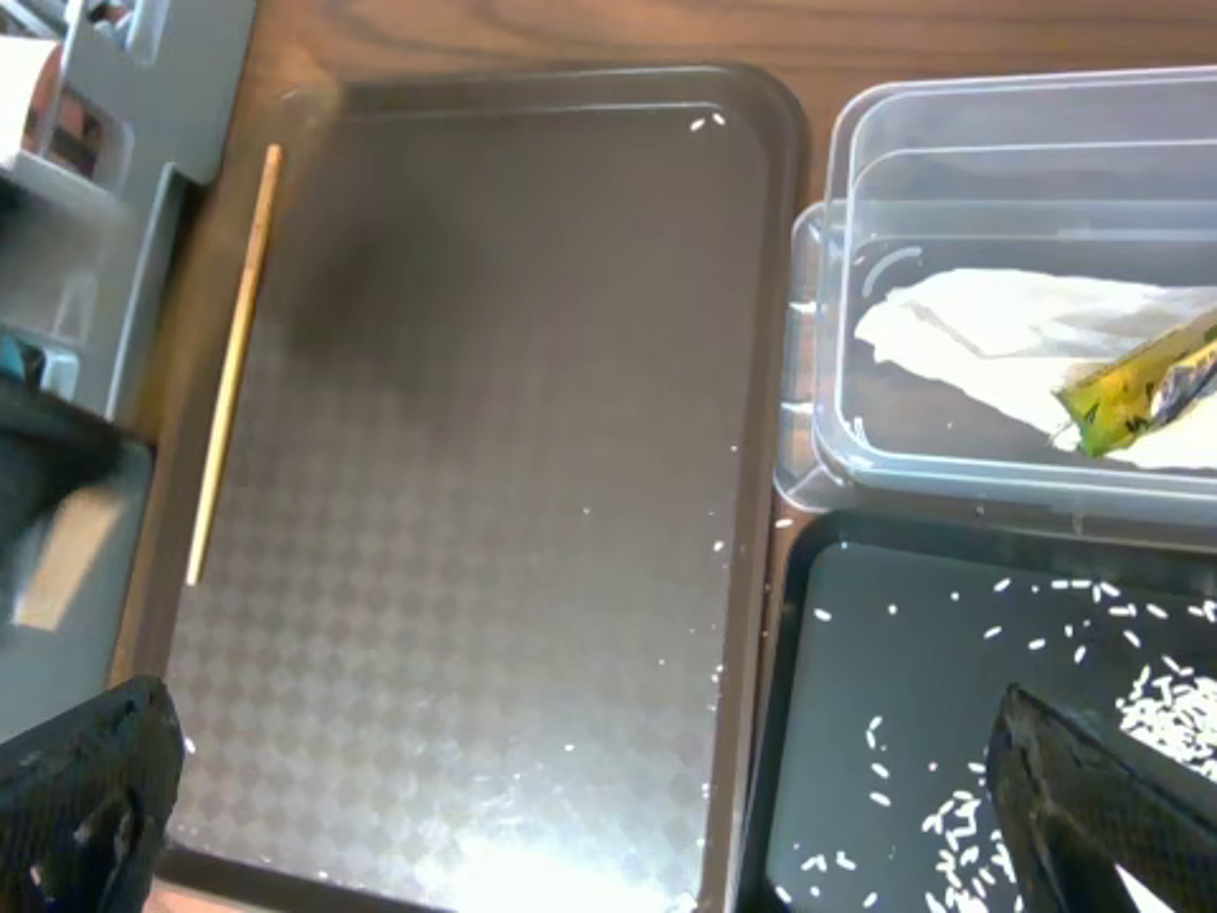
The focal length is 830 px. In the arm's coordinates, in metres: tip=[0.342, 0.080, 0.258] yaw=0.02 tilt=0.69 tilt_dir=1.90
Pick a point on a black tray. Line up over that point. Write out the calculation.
Black tray: pixel (860, 838)
Going straight down, the gripper lands at: (733, 673)
Gap right in the picture: about 0.047 m
Gap up in the picture: about -0.062 m
Picture right, in the arm's axes = (cos(yaw), sin(yaw)) = (cos(0.02), sin(0.02)) = (1.000, 0.020)
Picture up, in the arm's axes = (-sin(yaw), cos(yaw)) = (-0.020, 1.000)
Move = gap right * picture right + gap up * picture up = 0.047 * (1.000, 0.020) + (-0.062) * (-0.020, 1.000) = (0.048, -0.061) m
Goal = tip + move = (0.342, 0.080) + (0.048, -0.061) = (0.390, 0.019) m
Length of the move = sqrt(0.048^2 + (-0.061)^2) = 0.078 m
Lined up to begin with (within 0.02 m)? 0.078 >= 0.02, so no
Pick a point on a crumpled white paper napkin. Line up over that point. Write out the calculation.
Crumpled white paper napkin: pixel (1000, 333)
Going straight down, the gripper lands at: (733, 673)
Gap right in the picture: about 0.110 m
Gap up in the picture: about 0.132 m
Picture right, in the arm's axes = (cos(yaw), sin(yaw)) = (cos(0.02), sin(0.02)) = (1.000, 0.020)
Picture up, in the arm's axes = (-sin(yaw), cos(yaw)) = (-0.020, 1.000)
Move = gap right * picture right + gap up * picture up = 0.110 * (1.000, 0.020) + 0.132 * (-0.020, 1.000) = (0.107, 0.134) m
Goal = tip + move = (0.342, 0.080) + (0.107, 0.134) = (0.449, 0.214) m
Length of the move = sqrt(0.107^2 + 0.134^2) = 0.171 m
Lined up to begin with (within 0.02 m)? 0.171 >= 0.02, so no
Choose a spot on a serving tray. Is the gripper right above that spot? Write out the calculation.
Serving tray: pixel (508, 409)
Going straight down, the gripper lands at: (733, 673)
Gap right in the picture: about -0.101 m
Gap up in the picture: about 0.120 m
Picture right, in the arm's axes = (cos(yaw), sin(yaw)) = (cos(0.02), sin(0.02)) = (1.000, 0.020)
Picture up, in the arm's axes = (-sin(yaw), cos(yaw)) = (-0.020, 1.000)
Move = gap right * picture right + gap up * picture up = -0.101 * (1.000, 0.020) + 0.120 * (-0.020, 1.000) = (-0.103, 0.118) m
Goal = tip + move = (0.342, 0.080) + (-0.103, 0.118) = (0.239, 0.198) m
Length of the move = sqrt((-0.103)^2 + 0.118^2) = 0.157 m
Lined up (within 0.02 m)? 0.157 >= 0.02, so no
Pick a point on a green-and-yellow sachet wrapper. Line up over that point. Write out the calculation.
Green-and-yellow sachet wrapper: pixel (1215, 343)
Going straight down, the gripper lands at: (733, 673)
Gap right in the picture: about 0.170 m
Gap up in the picture: about 0.113 m
Picture right, in the arm's axes = (cos(yaw), sin(yaw)) = (cos(0.02), sin(0.02)) = (1.000, 0.020)
Picture up, in the arm's axes = (-sin(yaw), cos(yaw)) = (-0.020, 1.000)
Move = gap right * picture right + gap up * picture up = 0.170 * (1.000, 0.020) + 0.113 * (-0.020, 1.000) = (0.168, 0.116) m
Goal = tip + move = (0.342, 0.080) + (0.168, 0.116) = (0.510, 0.196) m
Length of the move = sqrt(0.168^2 + 0.116^2) = 0.204 m
Lined up to begin with (within 0.02 m)? 0.204 >= 0.02, so no
